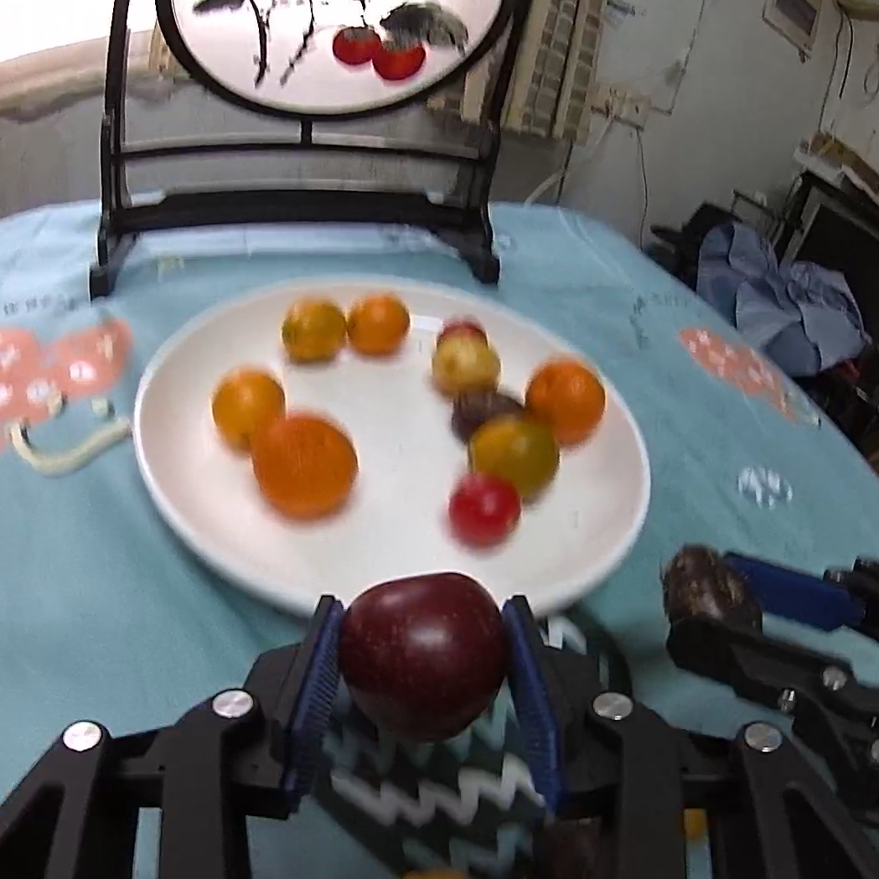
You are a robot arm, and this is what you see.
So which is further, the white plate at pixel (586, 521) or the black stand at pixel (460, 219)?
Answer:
The black stand.
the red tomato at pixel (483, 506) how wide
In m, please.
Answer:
~0.030 m.
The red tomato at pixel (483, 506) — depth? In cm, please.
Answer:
~20.8 cm.
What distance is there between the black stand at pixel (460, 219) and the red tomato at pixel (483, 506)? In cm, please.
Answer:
~37.4 cm.
